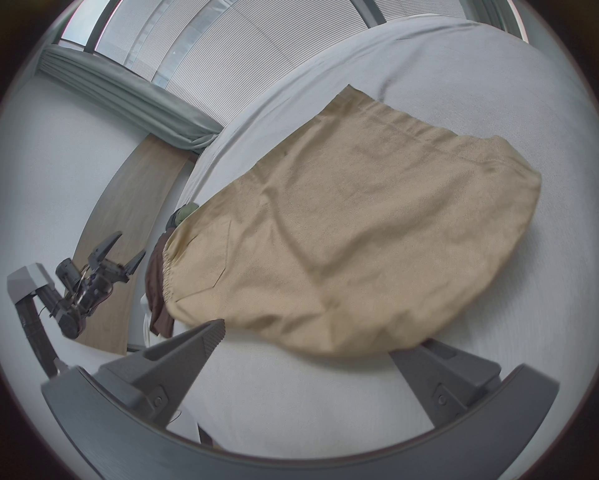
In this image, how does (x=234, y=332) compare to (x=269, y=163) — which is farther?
(x=269, y=163)

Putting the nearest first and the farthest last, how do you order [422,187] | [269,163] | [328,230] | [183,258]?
1. [422,187]
2. [328,230]
3. [269,163]
4. [183,258]

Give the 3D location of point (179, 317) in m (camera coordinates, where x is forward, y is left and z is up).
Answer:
(0.210, 0.195, -0.126)

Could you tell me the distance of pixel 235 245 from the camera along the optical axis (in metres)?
0.20

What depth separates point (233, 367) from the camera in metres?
0.15

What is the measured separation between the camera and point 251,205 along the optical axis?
222 millimetres

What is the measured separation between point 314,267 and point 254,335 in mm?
98

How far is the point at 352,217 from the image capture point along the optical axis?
0.430ft

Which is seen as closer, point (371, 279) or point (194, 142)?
point (371, 279)

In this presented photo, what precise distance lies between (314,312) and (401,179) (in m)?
0.13

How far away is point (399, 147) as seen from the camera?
0.394ft

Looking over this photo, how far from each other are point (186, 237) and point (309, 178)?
27.4 centimetres

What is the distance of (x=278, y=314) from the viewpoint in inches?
5.07

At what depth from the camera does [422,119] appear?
11.0 centimetres

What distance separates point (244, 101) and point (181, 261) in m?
1.26

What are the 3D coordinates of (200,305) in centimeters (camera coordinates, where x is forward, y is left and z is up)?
(17.8, 12.6, -8.2)

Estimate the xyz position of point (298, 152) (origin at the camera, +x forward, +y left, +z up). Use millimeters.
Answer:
(199, 1, 117)

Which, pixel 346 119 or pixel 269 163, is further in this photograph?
pixel 269 163

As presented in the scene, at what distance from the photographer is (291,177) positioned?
200mm

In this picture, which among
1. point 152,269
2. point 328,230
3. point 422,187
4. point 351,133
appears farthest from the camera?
point 152,269

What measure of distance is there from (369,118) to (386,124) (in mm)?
29

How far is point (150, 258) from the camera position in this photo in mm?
450

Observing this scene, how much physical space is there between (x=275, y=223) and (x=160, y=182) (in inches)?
46.76
